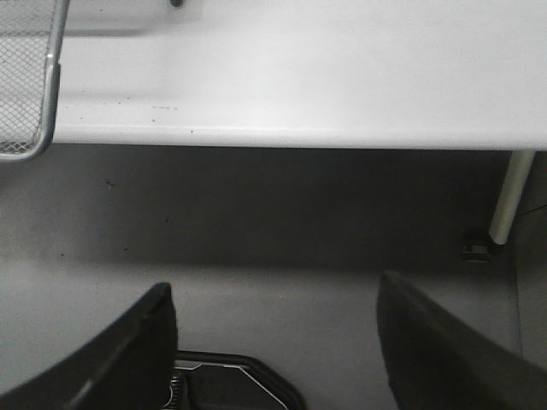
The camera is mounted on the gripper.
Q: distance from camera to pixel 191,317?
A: around 40.3 inches
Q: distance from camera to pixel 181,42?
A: around 13.7 inches
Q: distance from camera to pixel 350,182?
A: around 41.2 inches
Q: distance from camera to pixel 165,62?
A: around 13.5 inches
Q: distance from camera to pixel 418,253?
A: around 39.3 inches
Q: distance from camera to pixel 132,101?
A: around 13.3 inches
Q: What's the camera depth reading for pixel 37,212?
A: around 43.6 inches
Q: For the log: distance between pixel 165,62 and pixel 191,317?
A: around 31.4 inches
